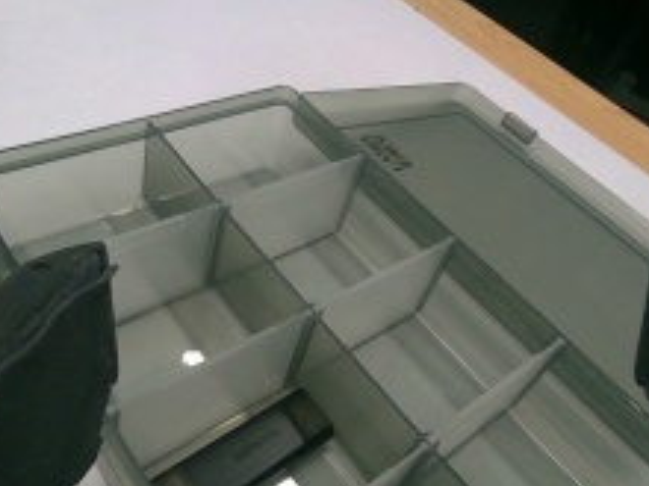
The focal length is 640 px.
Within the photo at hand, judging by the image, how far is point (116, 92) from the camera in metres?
0.304

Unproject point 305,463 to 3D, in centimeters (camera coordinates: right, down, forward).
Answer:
(-0.6, 6.7, 19.6)

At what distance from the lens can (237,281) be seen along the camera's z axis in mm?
213

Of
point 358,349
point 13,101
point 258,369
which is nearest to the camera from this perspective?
point 258,369

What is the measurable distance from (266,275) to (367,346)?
2.18 inches

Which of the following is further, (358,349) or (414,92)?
(414,92)

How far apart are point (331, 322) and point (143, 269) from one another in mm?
62

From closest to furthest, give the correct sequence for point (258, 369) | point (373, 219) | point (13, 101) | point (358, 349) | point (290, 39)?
1. point (258, 369)
2. point (358, 349)
3. point (373, 219)
4. point (13, 101)
5. point (290, 39)

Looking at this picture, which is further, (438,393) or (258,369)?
(438,393)

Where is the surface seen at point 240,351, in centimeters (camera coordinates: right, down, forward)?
(-2.2, 2.9, 17.2)

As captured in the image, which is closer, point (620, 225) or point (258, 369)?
point (258, 369)

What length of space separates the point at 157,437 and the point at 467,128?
9.38 inches

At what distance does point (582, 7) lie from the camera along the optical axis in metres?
1.549

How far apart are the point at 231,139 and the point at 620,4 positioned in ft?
5.519

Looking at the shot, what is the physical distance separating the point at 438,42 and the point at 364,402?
0.310 meters

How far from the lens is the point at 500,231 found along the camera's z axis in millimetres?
297

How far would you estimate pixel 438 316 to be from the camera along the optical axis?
9.69 inches

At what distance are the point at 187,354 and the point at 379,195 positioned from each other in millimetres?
91

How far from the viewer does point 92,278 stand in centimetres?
8.4

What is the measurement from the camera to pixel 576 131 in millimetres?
384

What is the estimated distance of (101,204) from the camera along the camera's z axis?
0.778ft

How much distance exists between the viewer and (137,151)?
0.231m

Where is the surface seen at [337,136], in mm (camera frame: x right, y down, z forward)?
(5, -41, 249)
